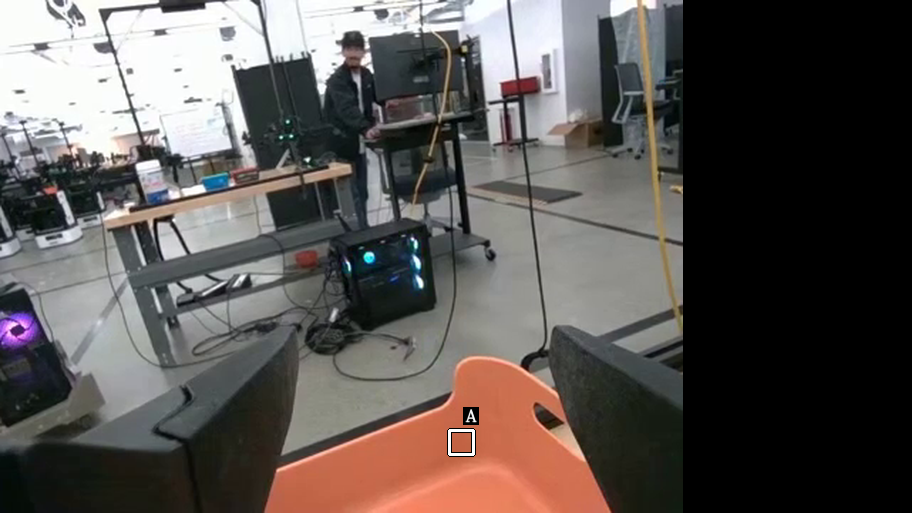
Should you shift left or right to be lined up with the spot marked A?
right
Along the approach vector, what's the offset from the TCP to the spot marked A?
around 162 millimeters
